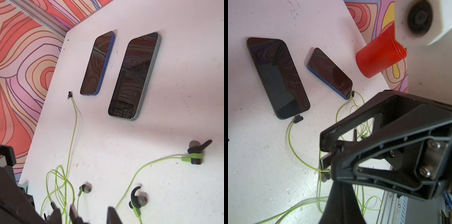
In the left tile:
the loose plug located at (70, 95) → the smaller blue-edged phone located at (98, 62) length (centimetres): 12
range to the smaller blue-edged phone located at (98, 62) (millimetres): 443
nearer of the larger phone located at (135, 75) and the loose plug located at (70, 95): larger phone
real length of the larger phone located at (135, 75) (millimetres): 151
